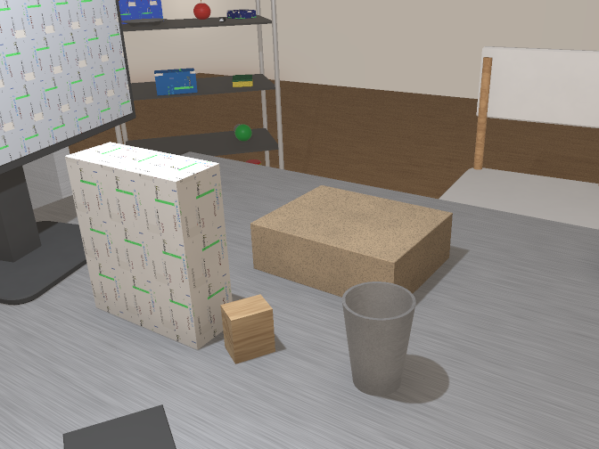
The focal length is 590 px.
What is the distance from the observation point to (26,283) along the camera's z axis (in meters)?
0.771

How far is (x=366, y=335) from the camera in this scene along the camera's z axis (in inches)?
20.77

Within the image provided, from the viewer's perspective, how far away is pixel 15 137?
2.613 feet

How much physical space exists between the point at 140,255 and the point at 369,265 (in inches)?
10.19

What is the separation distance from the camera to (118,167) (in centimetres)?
60.6

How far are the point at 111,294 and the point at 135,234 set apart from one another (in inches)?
4.37

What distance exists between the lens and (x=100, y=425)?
46.6cm

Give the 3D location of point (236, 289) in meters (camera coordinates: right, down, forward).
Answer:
(-0.081, 0.083, 0.758)

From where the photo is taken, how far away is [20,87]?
0.795m

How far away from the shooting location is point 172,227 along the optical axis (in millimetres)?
589

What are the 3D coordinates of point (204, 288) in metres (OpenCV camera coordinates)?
(-0.101, 0.068, 0.628)

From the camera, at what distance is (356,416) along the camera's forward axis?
53.8 centimetres

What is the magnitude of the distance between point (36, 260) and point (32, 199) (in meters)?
1.299

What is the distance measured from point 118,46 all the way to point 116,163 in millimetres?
445

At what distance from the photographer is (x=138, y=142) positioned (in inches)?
93.32

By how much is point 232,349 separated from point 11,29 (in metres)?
0.516

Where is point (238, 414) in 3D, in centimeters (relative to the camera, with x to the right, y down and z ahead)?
(-5.7, 17.7, 54.6)
